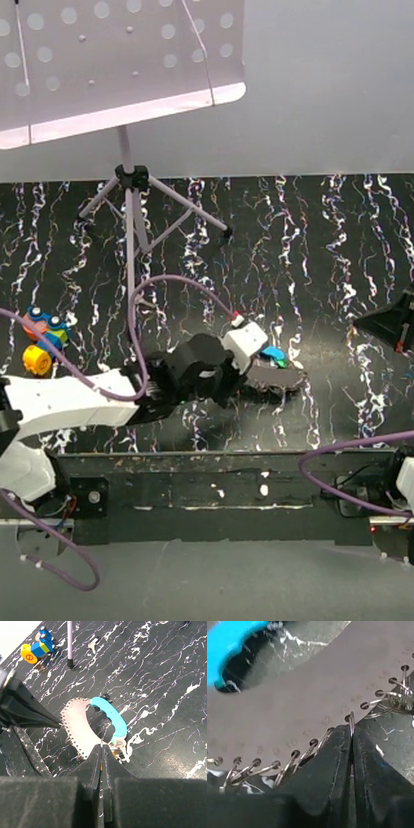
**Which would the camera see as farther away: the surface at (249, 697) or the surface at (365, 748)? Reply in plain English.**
The surface at (249, 697) is farther.

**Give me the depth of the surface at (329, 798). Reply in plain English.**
Maybe 7.6 cm.

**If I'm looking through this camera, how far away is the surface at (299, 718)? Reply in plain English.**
Roughly 16.7 cm.

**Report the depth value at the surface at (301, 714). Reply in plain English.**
That's 16.8 cm.

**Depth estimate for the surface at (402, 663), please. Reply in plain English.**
Depth: 16.5 cm.

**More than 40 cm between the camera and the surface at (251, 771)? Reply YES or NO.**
NO

